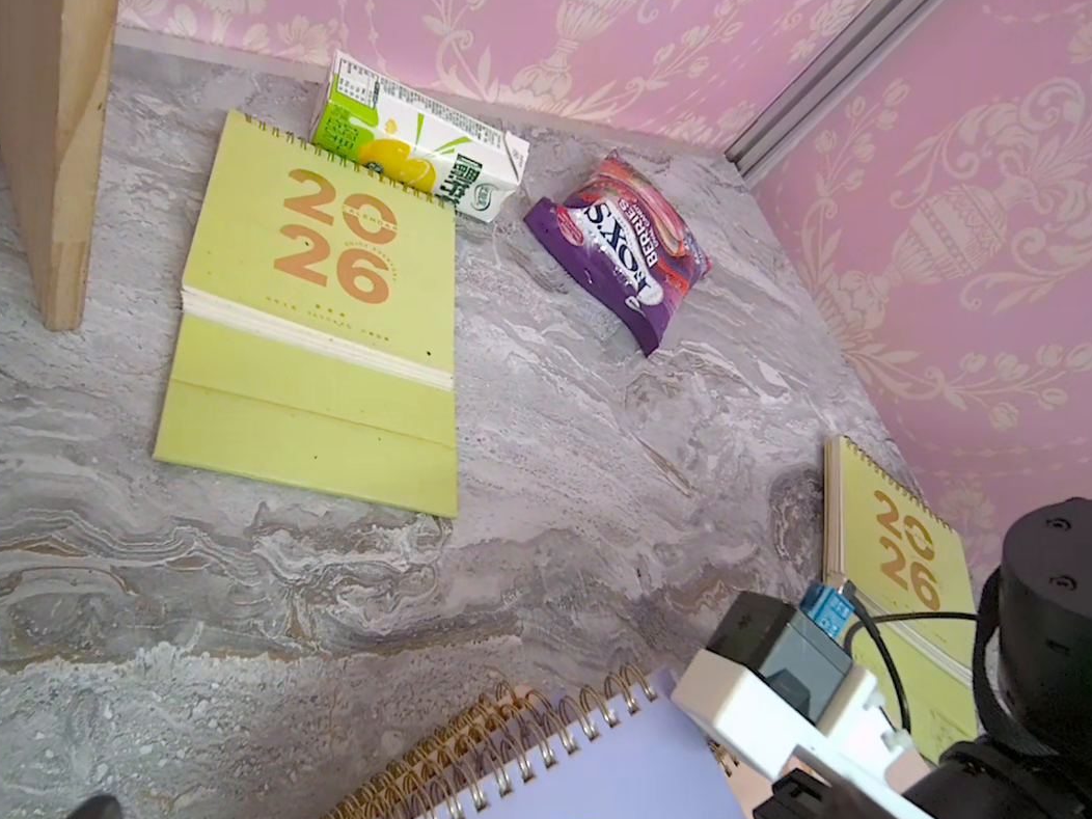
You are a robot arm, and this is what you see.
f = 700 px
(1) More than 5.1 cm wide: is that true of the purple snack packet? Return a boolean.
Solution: True
